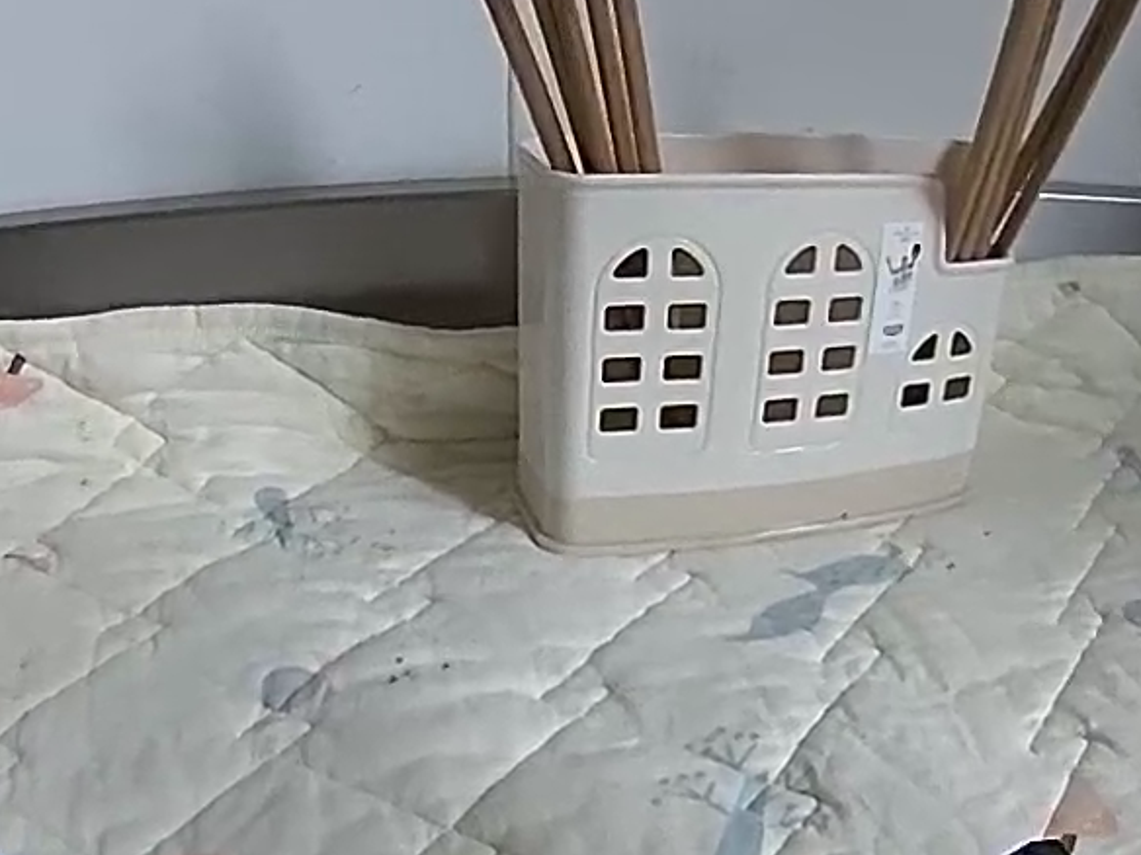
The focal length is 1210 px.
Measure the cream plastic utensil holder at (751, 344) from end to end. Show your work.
Physical span ≈ 15.6 cm
Edge pixels: (760, 138), (766, 534)
Span in pixels = √((766 - 760)² + (534 - 138)²) = 396 px
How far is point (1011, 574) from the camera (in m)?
0.429
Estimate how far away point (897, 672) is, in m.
0.380
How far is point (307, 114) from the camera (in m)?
0.482
